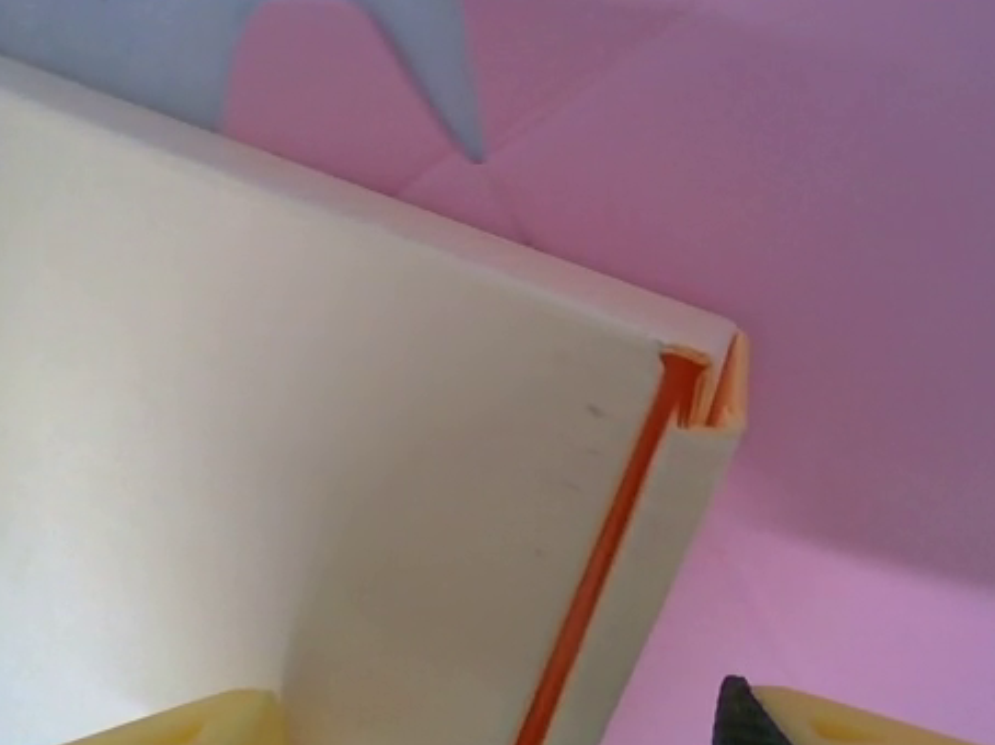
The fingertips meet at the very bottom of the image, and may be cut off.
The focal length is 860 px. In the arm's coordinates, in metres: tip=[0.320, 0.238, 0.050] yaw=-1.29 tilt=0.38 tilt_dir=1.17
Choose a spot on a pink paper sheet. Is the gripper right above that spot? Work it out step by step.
Pink paper sheet: at (877, 119)
Going straight down, the gripper lands at: (506, 727)
Offset right in the picture ~ 0.037 m
Offset up in the picture ~ 0.065 m
Picture right, in the arm's axes = (cos(yaw), sin(yaw)) = (cos(-1.29), sin(-1.29)) = (0.277, -0.961)
Picture up, in the arm's axes = (-sin(yaw), cos(yaw)) = (0.961, 0.277)
Move = offset right * picture right + offset up * picture up = 0.037 * (0.277, -0.961) + 0.065 * (0.961, 0.277) = (0.073, -0.018) m
Goal = tip + move = (0.320, 0.238) + (0.073, -0.018) = (0.393, 0.220) m
Distance to move = sqrt(0.073**2 + (-0.018)**2) = 0.075 m
Lined up (within 0.02 m)? 0.075 >= 0.02, so no
